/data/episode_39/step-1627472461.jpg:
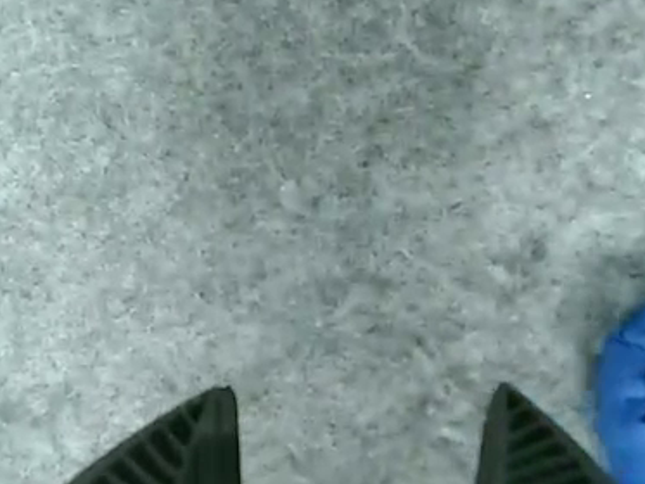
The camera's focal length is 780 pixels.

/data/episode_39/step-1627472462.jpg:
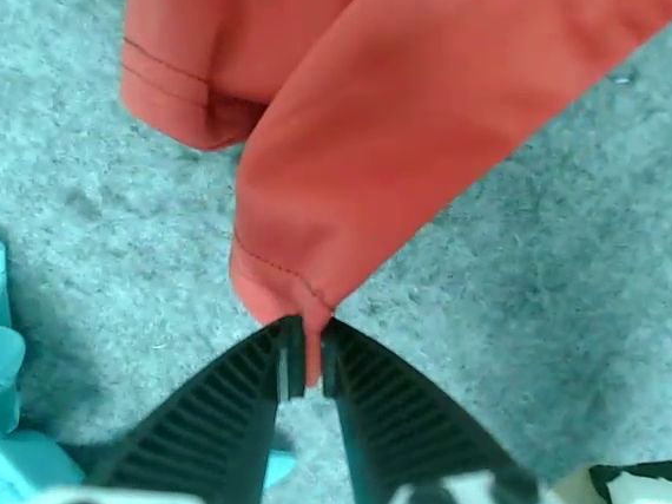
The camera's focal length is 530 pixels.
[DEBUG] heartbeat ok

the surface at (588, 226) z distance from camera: 188 mm
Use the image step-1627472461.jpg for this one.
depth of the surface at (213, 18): 172 mm
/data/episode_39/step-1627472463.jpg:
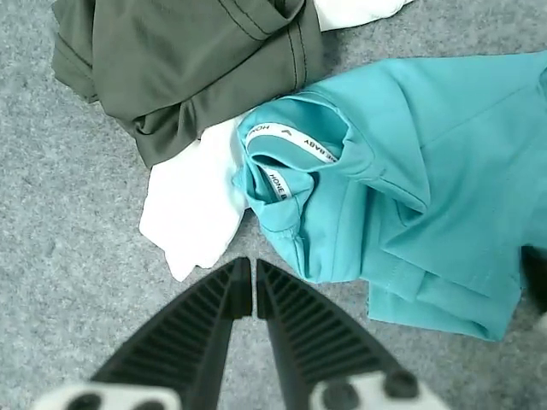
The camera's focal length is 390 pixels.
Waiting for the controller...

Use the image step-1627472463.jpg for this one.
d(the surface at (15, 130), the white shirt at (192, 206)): 153 mm
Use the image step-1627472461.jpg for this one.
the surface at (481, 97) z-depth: 177 mm
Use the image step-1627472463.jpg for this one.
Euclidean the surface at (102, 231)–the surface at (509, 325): 281 mm
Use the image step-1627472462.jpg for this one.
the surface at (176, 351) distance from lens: 214 mm
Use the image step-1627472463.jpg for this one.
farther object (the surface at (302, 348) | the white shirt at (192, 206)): the white shirt at (192, 206)
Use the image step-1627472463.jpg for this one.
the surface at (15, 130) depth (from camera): 280 mm
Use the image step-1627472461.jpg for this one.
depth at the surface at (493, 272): 182 mm
